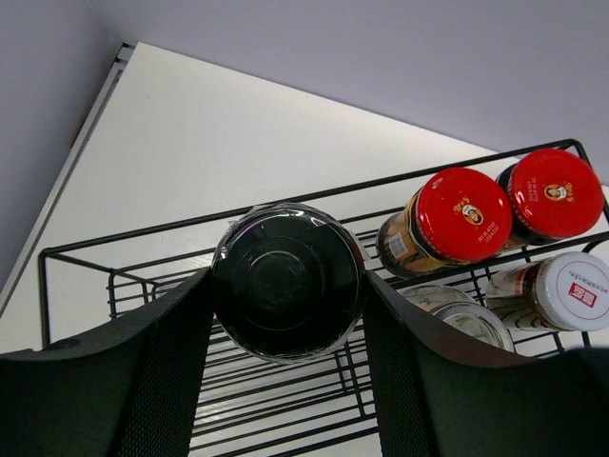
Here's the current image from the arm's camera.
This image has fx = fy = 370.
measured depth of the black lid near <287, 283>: 131 millimetres.
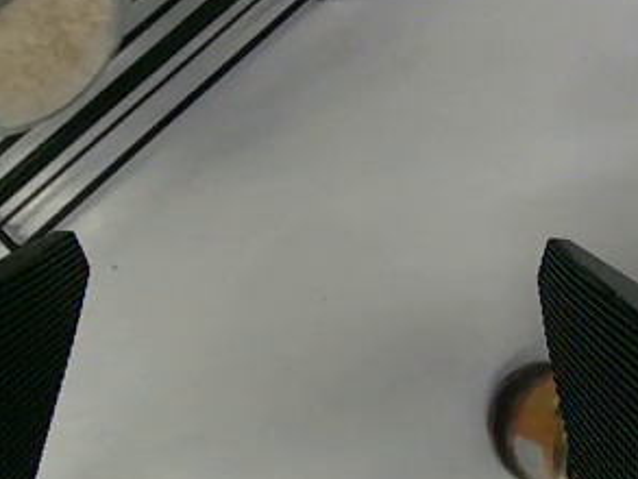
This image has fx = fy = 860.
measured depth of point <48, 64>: 249 millimetres.
